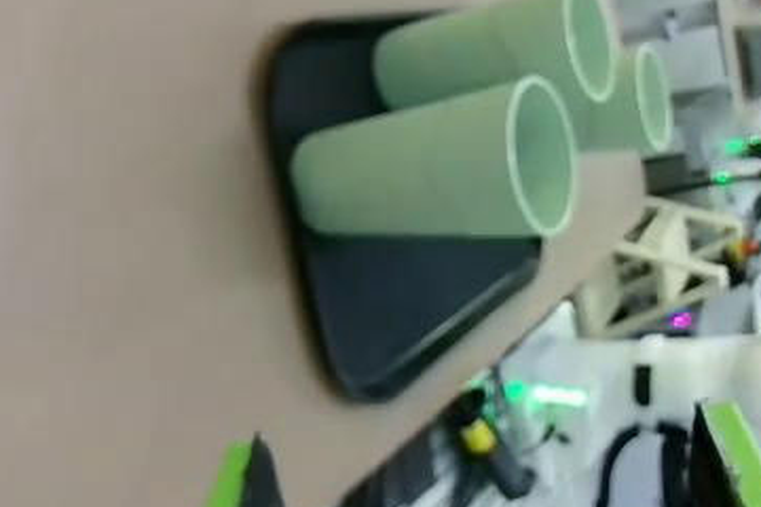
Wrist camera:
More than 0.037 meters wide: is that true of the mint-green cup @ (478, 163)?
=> Yes
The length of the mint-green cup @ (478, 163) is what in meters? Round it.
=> Judging from the image, the mint-green cup @ (478, 163) is about 0.17 meters long.
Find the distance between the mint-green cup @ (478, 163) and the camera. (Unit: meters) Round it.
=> The estimated depth of the mint-green cup @ (478, 163) from the camera is 0.39 meters.
